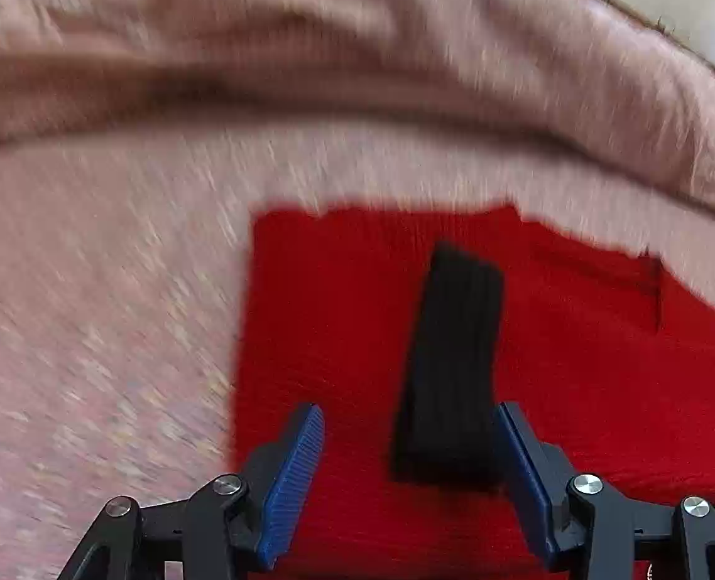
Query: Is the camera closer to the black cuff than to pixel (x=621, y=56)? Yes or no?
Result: Yes.
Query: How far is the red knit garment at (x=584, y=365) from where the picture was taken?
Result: 0.172 m.
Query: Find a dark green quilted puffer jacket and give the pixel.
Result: I can't spot any dark green quilted puffer jacket.
